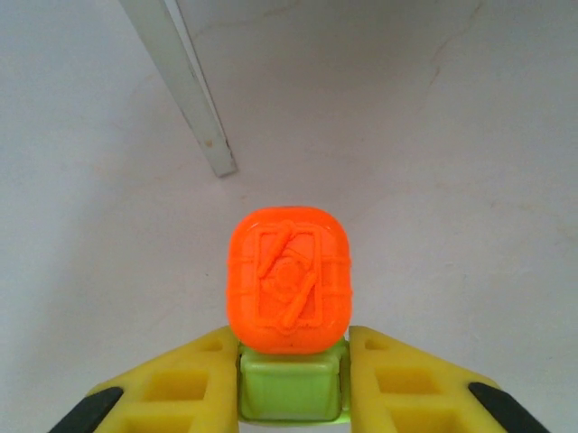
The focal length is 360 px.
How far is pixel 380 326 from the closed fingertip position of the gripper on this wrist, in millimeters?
88

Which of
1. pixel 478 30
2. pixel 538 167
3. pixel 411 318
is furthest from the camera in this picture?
pixel 478 30

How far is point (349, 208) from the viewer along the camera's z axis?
19.1cm

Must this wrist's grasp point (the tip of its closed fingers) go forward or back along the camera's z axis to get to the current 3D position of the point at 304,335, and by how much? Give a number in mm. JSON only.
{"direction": "back", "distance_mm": 29}

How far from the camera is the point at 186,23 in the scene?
0.801 ft

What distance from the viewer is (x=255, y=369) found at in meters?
0.068

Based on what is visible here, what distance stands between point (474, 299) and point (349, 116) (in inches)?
4.73

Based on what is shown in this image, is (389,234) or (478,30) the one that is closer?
(389,234)

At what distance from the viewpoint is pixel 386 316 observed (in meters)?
0.171

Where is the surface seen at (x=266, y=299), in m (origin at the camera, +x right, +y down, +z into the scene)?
(-0.004, 0.016, 0.066)

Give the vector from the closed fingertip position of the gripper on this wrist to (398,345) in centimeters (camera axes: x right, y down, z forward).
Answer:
(2.3, -0.6, -1.4)

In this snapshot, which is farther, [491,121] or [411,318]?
[491,121]

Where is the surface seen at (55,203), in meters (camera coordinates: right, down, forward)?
(-0.133, -0.007, 0.201)

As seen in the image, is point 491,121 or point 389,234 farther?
point 491,121

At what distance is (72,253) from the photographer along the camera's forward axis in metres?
0.190

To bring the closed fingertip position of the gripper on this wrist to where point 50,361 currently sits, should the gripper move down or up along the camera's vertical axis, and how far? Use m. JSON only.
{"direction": "down", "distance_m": 0.036}

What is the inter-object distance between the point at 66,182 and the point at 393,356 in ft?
0.677

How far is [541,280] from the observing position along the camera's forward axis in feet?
0.566

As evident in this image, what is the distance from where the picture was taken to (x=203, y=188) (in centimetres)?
19.9

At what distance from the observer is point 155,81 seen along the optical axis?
22.7cm

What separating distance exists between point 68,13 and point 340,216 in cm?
24.5

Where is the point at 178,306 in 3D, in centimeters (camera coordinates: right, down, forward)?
(-5.6, 4.5, 17.7)

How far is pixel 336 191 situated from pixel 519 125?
0.114m

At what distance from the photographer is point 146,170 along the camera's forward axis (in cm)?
20.5

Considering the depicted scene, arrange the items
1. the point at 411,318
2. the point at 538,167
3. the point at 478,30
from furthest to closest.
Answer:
1. the point at 478,30
2. the point at 538,167
3. the point at 411,318

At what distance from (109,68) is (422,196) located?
21.4 cm

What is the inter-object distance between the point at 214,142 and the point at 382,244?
0.098 metres
